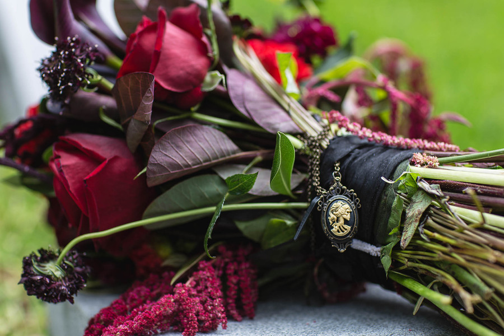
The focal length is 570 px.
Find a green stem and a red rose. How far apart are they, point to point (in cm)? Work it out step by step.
Green stem: pixel (172, 218), depth ≈ 31.3 cm
Red rose: pixel (101, 189), depth ≈ 30.8 cm
Difference across the image ≈ 4.2 cm
Depth difference = 31.3 − 30.8 = 0.5 cm
Total distance = √(difference across the image² + depth difference²) = √(4.2² + 0.5²) = 4.2 cm
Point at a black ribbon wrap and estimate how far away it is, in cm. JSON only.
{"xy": [371, 197], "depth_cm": 29.2}
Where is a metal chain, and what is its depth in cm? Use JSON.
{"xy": [315, 162], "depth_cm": 31.6}
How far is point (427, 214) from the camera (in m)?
0.273
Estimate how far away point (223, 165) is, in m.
0.326
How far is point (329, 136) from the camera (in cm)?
32.1
